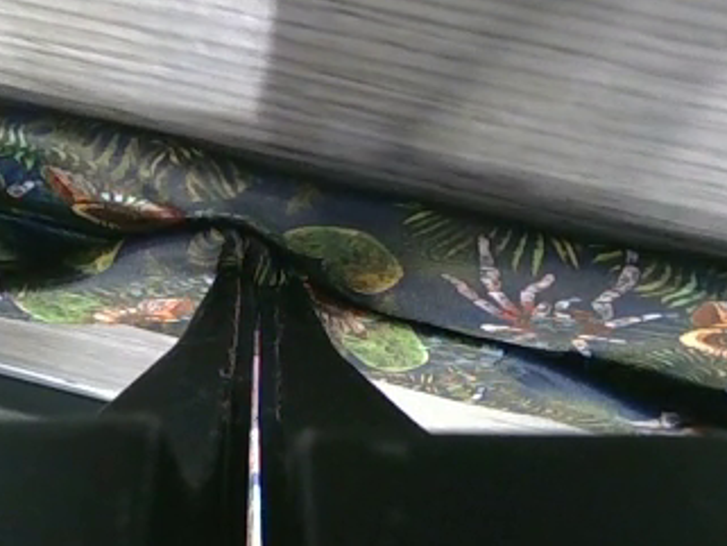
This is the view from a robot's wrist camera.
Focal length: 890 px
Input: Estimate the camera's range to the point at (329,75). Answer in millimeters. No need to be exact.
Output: 100
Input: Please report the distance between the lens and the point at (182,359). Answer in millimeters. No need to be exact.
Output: 100
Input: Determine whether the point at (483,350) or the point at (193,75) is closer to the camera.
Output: point at (193,75)
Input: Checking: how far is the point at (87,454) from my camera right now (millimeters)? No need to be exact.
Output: 34
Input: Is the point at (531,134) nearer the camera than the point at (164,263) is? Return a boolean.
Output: True
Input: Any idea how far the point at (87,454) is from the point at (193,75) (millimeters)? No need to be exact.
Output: 77
